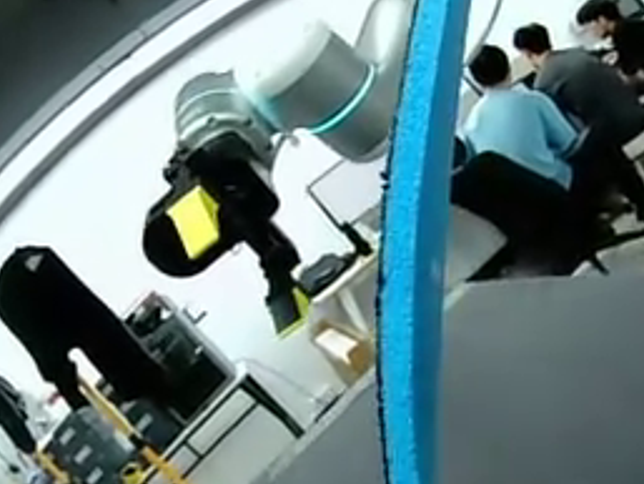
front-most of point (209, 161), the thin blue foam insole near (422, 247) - the thin blue foam insole near (422, 247)
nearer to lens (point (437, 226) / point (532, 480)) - point (437, 226)
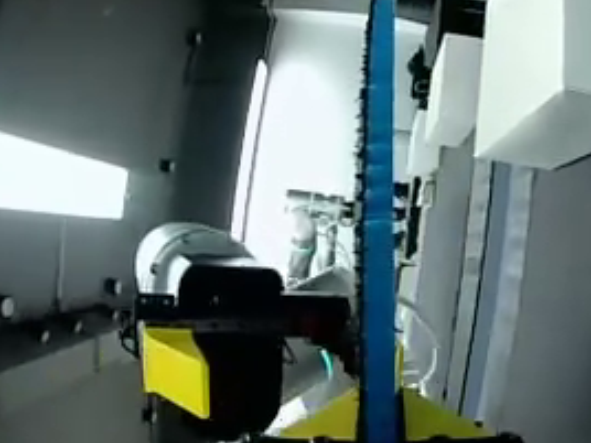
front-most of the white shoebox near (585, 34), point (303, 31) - the white shoebox near (585, 34)
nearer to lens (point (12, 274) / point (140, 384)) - point (12, 274)
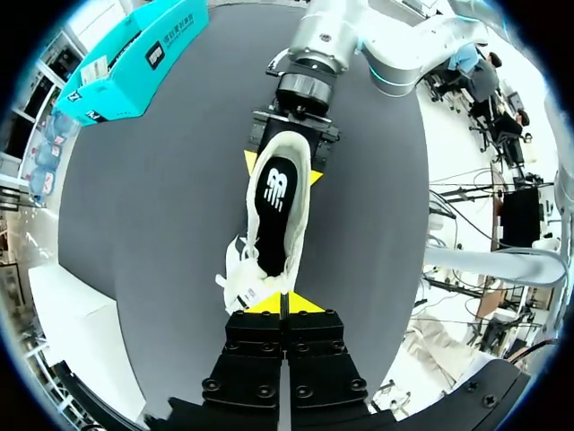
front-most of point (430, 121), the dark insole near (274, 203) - the dark insole near (274, 203)
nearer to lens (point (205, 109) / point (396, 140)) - point (205, 109)
